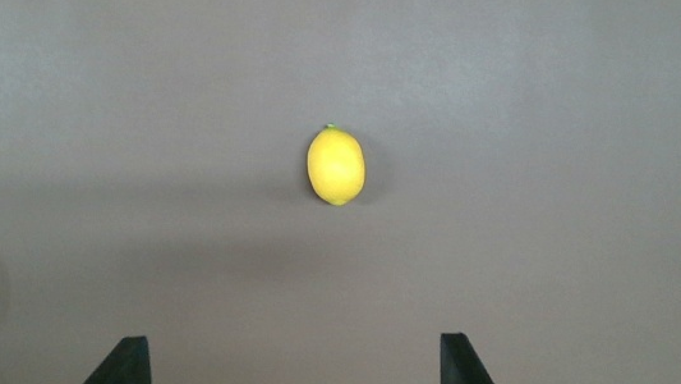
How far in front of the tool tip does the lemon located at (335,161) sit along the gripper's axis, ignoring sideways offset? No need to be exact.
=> 15 in
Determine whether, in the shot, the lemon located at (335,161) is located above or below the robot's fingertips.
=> Above
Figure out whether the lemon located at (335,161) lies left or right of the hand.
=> Right
